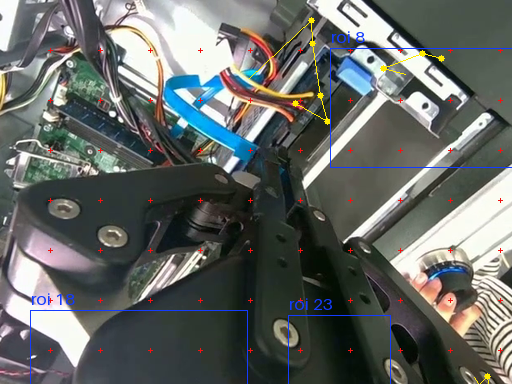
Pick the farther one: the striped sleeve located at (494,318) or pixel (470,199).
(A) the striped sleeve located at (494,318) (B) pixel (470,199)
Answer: (A)
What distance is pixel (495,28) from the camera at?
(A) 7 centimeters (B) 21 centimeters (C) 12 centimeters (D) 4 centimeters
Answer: (C)
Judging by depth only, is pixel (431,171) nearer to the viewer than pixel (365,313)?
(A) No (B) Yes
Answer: (A)
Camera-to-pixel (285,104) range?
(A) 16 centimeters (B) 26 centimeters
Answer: (A)
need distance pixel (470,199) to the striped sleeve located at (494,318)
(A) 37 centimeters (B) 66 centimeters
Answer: (B)
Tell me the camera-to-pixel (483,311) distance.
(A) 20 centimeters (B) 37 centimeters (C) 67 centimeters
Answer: (C)
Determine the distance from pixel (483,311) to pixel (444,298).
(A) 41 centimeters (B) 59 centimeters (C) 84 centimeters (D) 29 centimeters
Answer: (A)
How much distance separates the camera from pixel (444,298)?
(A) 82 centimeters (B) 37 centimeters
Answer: (B)
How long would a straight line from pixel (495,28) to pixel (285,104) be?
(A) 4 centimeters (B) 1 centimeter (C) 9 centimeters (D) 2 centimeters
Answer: (C)
